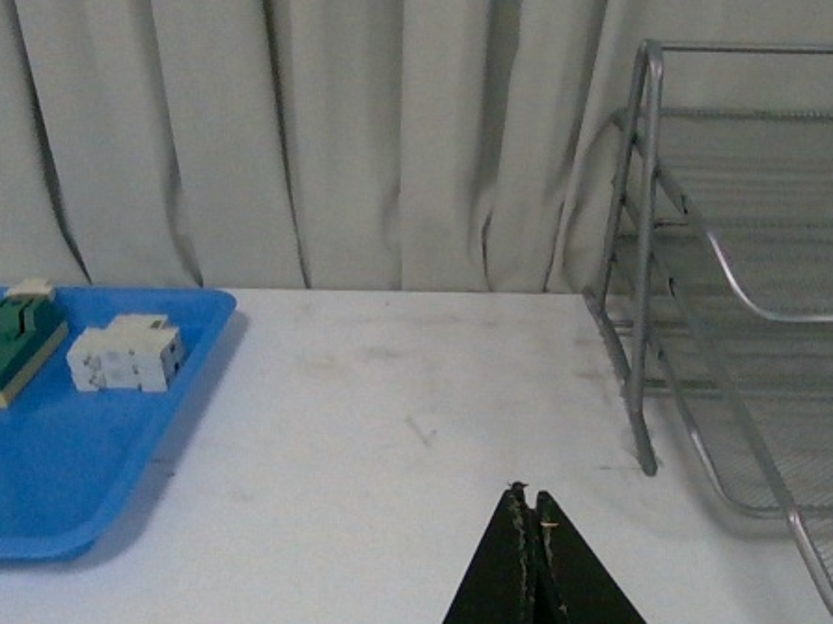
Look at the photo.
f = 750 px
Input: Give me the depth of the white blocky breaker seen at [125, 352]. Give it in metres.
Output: Seen from the camera, the white blocky breaker seen at [125, 352] lies at a depth of 0.574 metres.
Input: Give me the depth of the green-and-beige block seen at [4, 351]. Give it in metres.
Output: Seen from the camera, the green-and-beige block seen at [4, 351] lies at a depth of 0.590 metres.
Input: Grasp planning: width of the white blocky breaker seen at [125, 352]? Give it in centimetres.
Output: Width-wise, the white blocky breaker seen at [125, 352] comes in at 8.7 centimetres.
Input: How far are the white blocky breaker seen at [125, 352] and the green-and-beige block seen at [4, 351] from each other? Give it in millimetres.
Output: A straight line from the white blocky breaker seen at [125, 352] to the green-and-beige block seen at [4, 351] would be 106 millimetres long.
